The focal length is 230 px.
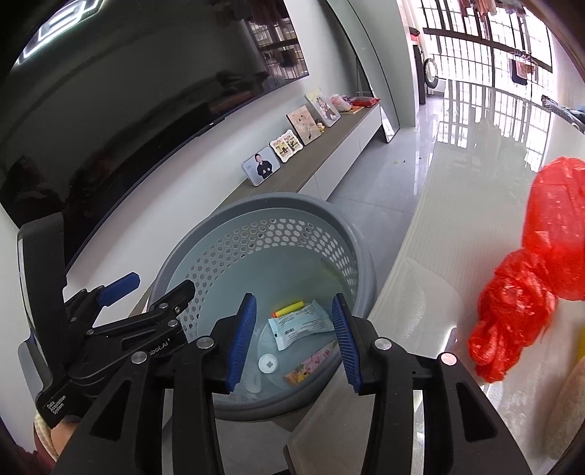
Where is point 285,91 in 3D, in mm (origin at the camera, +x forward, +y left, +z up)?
(991, 46, 845)

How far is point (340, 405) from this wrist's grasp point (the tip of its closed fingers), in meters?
0.065

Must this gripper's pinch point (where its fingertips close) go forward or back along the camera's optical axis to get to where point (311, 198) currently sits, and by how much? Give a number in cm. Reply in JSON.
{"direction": "forward", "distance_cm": 12.6}

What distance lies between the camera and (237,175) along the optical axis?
3.113 feet

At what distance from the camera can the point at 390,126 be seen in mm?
1650

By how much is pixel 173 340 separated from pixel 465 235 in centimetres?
23.0

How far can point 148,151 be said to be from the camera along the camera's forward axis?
0.551 metres

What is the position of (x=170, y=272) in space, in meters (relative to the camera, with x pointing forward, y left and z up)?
(0.267, 0.164, -0.031)

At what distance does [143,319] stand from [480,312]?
207mm

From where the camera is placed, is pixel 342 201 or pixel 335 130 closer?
pixel 335 130

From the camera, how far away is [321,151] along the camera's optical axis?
1.001 m

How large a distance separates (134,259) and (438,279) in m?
0.873

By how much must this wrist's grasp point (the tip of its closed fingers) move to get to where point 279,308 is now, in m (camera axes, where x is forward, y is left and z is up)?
(0.315, 0.031, -0.084)

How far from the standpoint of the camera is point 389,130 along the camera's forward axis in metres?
1.626

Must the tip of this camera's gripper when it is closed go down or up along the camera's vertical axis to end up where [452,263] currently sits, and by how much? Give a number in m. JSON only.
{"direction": "up", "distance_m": 0.025}

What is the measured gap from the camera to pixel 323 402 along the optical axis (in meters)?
0.110

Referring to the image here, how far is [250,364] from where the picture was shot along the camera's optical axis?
1.265ft

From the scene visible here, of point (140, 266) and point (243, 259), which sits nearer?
point (243, 259)

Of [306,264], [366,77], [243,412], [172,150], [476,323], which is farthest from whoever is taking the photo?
[366,77]

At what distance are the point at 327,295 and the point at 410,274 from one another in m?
0.238

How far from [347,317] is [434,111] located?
297.4 centimetres

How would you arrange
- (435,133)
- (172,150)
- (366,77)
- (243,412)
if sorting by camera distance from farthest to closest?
1. (435,133)
2. (366,77)
3. (172,150)
4. (243,412)

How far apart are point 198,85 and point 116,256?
66.9 cm

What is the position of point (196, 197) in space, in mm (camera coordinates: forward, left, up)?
(823, 389, 208)

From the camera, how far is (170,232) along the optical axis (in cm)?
77.5

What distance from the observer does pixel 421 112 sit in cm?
194.7

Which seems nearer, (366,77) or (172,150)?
(172,150)
